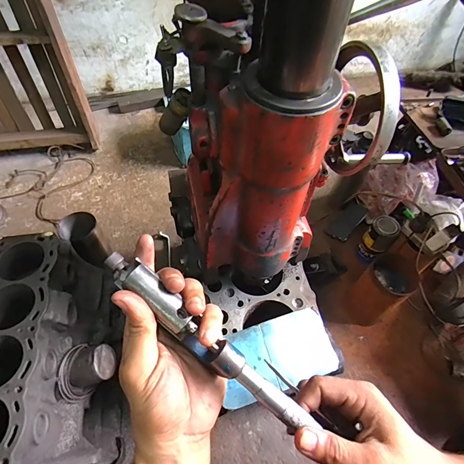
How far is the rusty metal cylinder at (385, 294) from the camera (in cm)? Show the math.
Edge pixels: (348, 322), (414, 263)
Actual size ≈ 22.3 cm
Apparent size = √((414 − 348)² + (322 − 263)²) = 89 px
Focal length ≈ 320 px
Distance from the camera = focal length × actual size ÷ apparent size = 320 × 22.3 ÷ 89 = 80.2 cm
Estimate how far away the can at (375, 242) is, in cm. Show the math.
Edge pixels: (394, 218), (360, 260)
Actual size ≈ 15.0 cm
Apparent size = √((394 − 360)² + (260 − 218)²) = 54 px
Distance from the camera = focal length × actual size ÷ apparent size = 320 × 15.0 ÷ 54 = 88.9 cm
